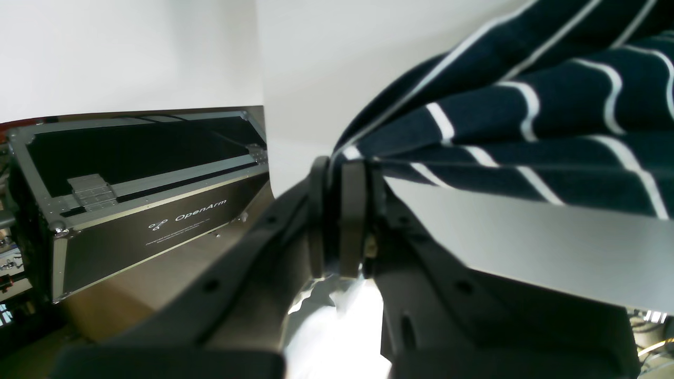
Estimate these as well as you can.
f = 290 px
**What is the depth value of the black equipment case near 142,206? I need it in centimeters. Roughly is fine. Answer in JSON.**
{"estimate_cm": 81}

**Find out if the white table near 337,63 is farther than 50 centimetres from the camera
Answer in JSON.**
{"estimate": false}

**At what distance from the camera does point 116,199 appear? I need it in centimeters. Roughly is fine. Answer in JSON.**
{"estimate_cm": 78}

**Let me know the depth of point 223,125. I need it in centimeters. Roughly is fine. Answer in JSON.**
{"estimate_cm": 121}

